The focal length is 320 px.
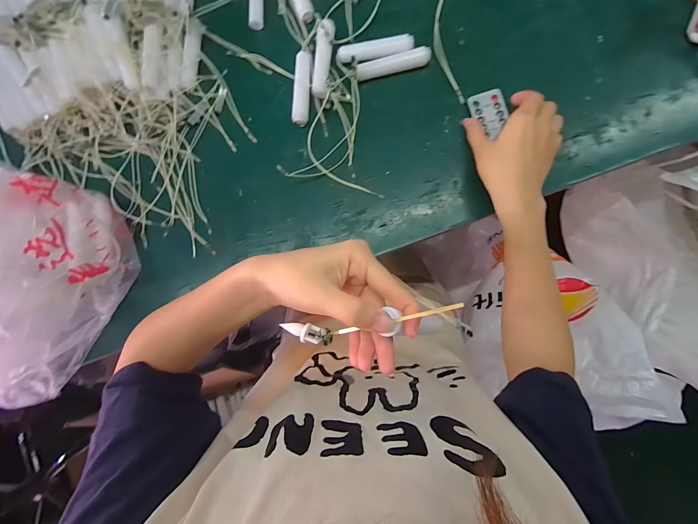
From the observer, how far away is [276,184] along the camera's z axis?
0.406 m

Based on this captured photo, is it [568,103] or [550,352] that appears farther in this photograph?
[568,103]

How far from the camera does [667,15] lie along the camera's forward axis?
1.259 ft

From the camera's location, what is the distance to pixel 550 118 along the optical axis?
0.341 meters

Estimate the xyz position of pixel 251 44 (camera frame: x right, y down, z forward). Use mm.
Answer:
(-126, -280, 419)

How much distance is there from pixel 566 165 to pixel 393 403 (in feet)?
1.142

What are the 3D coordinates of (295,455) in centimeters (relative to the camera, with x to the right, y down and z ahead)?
(-4.2, 15.2, 25.4)

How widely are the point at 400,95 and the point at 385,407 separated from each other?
36.0 centimetres

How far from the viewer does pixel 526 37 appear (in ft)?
1.302

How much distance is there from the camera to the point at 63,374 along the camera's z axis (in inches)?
16.31

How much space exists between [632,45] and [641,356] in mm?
404

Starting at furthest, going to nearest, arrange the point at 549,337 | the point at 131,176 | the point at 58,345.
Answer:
the point at 131,176 → the point at 58,345 → the point at 549,337

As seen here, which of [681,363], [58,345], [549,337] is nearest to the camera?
[549,337]

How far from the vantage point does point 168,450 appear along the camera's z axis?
0.260 metres

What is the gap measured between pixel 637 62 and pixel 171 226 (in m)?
0.604

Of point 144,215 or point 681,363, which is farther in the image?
point 681,363

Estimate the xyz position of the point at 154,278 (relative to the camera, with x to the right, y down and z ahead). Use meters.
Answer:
(-0.251, 0.022, 0.420)

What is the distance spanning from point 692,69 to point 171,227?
65.8cm

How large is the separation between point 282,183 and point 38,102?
0.321m

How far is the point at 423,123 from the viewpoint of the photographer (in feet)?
1.298

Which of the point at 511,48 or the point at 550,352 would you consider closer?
the point at 550,352

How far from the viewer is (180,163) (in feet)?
1.380

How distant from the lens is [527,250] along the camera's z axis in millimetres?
325
